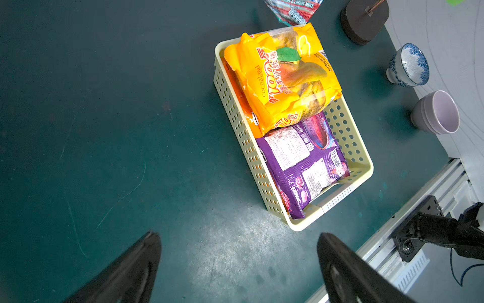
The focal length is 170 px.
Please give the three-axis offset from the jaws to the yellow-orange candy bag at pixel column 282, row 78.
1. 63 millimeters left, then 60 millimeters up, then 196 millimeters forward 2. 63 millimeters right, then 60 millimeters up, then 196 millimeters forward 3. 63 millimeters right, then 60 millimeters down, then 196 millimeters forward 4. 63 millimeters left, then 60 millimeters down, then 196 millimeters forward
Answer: 2
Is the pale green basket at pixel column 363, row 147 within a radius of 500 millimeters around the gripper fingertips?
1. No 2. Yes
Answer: 2
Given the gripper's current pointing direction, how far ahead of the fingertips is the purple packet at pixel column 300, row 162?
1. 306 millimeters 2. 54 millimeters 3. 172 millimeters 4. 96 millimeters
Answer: 3
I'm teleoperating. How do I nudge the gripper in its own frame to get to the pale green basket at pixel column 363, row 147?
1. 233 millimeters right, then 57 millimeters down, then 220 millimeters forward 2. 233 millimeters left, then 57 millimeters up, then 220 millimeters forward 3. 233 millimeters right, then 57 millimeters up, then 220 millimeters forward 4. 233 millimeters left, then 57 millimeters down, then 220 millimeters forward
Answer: 1
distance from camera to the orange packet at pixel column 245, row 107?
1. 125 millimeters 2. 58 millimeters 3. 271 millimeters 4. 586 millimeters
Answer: 3
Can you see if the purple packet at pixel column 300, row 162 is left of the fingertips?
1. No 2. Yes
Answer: 1
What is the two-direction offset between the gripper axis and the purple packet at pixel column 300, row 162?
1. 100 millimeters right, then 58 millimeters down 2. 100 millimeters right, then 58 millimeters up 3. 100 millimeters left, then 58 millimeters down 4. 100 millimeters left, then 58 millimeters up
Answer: 1
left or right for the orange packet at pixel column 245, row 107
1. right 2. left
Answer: 1
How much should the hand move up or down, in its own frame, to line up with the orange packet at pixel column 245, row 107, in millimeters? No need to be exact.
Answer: 18 millimeters up
